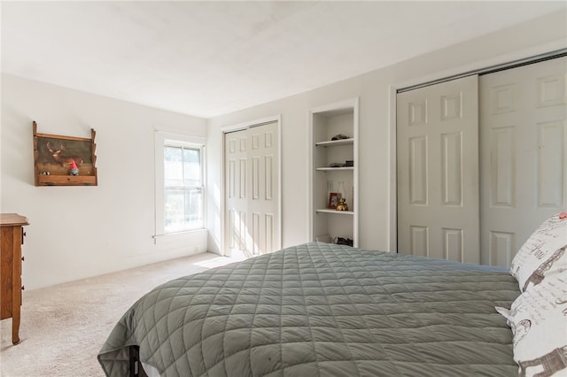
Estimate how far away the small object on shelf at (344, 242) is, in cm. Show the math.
Opposite edges: (336, 240), (353, 242)
Physical span ≈ 21.8 cm
Span in the image = √((353 - 336)² + (242 - 240)²) = 17 px
Focal length ≈ 270 px
Depth = focal length × physical span / span in the image = 270 × 21.8 / 17 = 346.2 cm
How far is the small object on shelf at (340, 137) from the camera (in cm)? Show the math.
Opposite edges: (330, 139), (350, 137)
Physical span ≈ 25.2 cm
Span in the image = √((350 - 330)² + (139 - 137)²) = 20 px
Depth = focal length × physical span / span in the image = 270 × 25.2 / 20 = 340.2 cm
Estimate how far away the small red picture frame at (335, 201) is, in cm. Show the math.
Opposite edges: (334, 192), (334, 209)
Physical span ≈ 22.6 cm
Span in the image = 209 - 192 = 17 px
Depth = focal length × physical span / span in the image = 270 × 22.6 / 17 = 358.9 cm
